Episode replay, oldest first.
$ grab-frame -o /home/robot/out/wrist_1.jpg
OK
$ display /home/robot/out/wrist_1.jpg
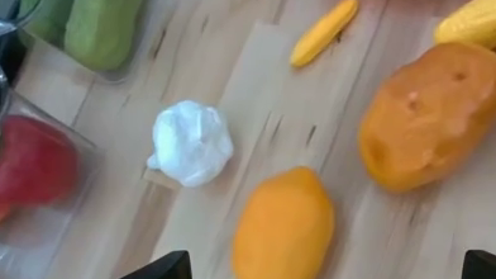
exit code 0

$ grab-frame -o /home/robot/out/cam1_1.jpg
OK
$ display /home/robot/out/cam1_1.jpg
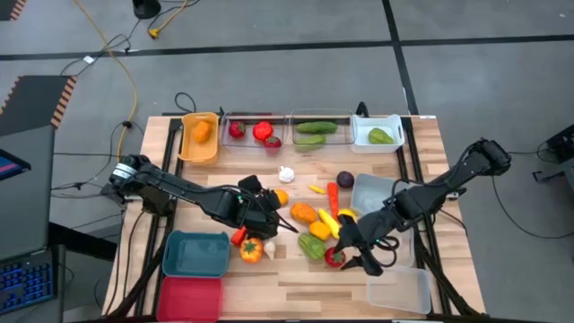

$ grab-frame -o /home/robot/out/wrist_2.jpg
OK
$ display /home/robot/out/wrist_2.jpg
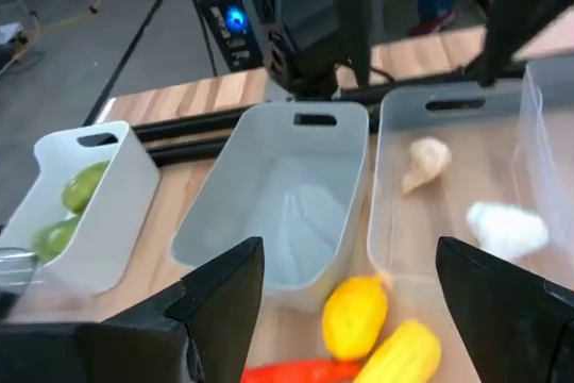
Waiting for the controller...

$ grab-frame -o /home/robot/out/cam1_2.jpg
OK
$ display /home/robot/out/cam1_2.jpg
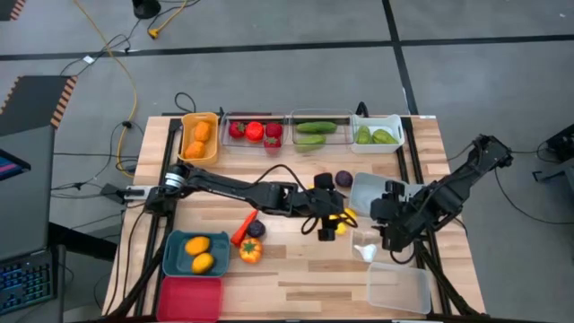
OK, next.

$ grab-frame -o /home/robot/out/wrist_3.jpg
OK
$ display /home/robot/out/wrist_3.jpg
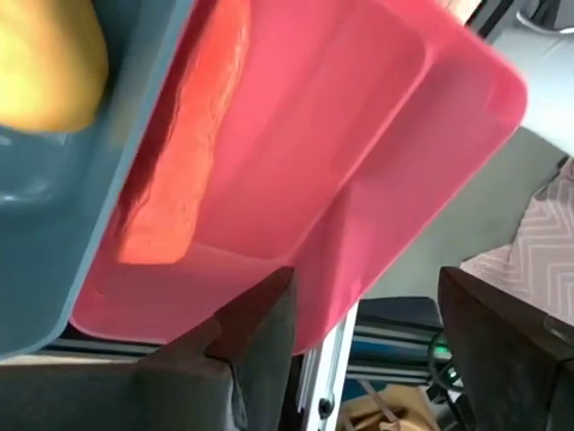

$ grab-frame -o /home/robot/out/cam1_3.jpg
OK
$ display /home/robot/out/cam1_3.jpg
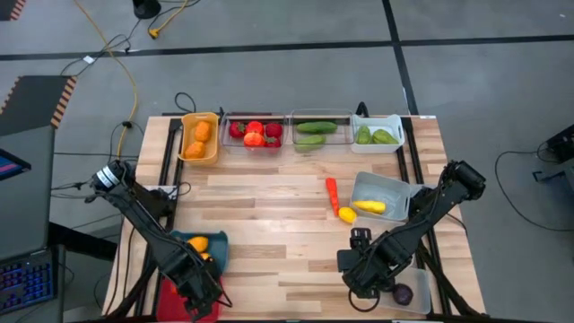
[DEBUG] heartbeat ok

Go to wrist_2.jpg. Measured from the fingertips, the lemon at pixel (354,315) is 166 millimeters away.
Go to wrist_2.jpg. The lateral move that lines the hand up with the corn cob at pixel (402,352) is 49 millimeters to the right.
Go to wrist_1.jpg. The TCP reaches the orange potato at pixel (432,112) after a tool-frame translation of 63 millimeters to the right, 26 millimeters up and 119 millimeters forward.
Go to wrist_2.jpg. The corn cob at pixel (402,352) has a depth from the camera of 243 millimeters.
